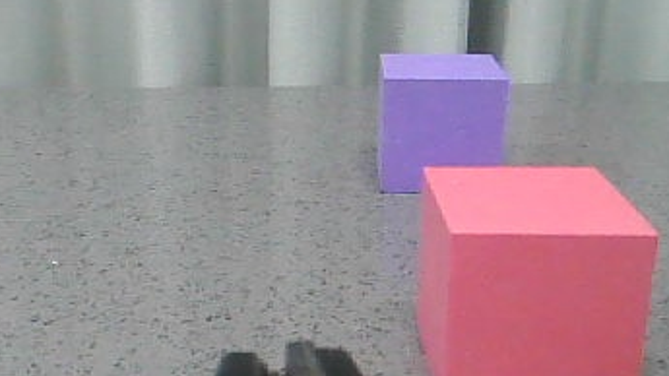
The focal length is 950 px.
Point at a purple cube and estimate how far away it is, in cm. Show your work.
Location: (445, 99)
Endpoints: (381, 123), (505, 123)
Size in the image = 505 - 381 = 124 px
Physical size ≈ 6.1 cm
Distance from the camera = focal length * physical size / size in the image = 950 * 6.1 / 124 = 46.7 cm
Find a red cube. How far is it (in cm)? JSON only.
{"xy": [540, 258], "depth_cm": 27.8}
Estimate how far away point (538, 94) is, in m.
0.676
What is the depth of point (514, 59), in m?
0.717
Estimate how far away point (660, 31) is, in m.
0.723
